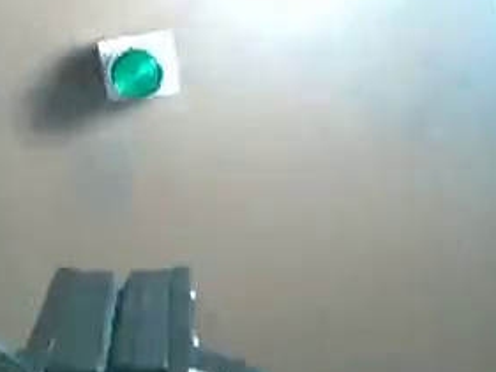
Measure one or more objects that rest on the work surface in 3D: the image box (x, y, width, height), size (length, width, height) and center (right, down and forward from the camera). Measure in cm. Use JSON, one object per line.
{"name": "white block with green button", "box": [97, 30, 83, 72], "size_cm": [3.7, 3.6, 7.7], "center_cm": [-5.3, -5.8, 33.4]}

